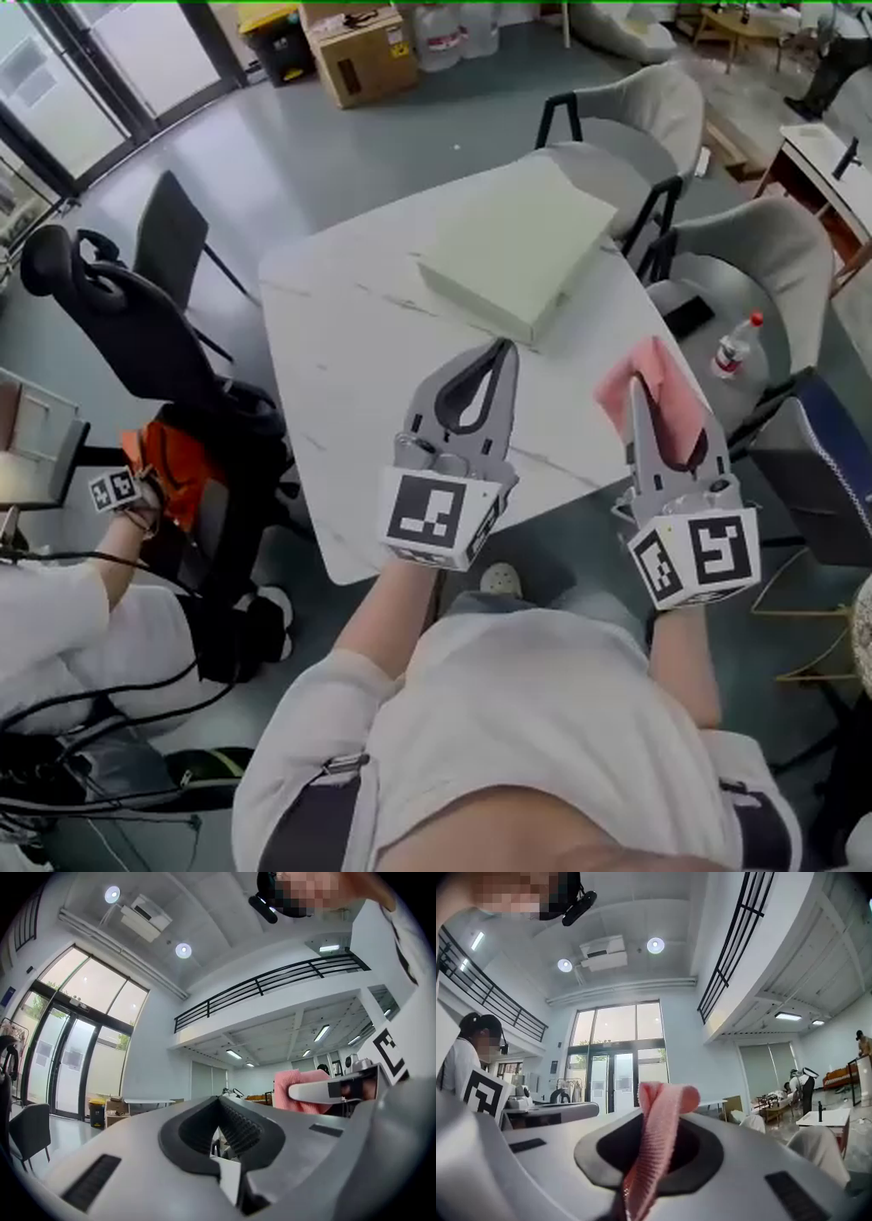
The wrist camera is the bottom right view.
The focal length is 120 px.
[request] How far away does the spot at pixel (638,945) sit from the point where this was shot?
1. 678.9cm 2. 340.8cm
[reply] 2
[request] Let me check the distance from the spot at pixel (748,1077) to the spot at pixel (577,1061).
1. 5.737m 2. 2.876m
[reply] 1
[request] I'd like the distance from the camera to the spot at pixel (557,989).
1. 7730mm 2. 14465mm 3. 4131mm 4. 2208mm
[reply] 3
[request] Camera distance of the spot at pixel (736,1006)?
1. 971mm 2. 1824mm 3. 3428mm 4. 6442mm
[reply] 2
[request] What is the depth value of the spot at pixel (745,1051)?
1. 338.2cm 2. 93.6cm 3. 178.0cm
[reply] 1
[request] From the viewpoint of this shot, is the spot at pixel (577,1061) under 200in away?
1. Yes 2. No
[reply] 1
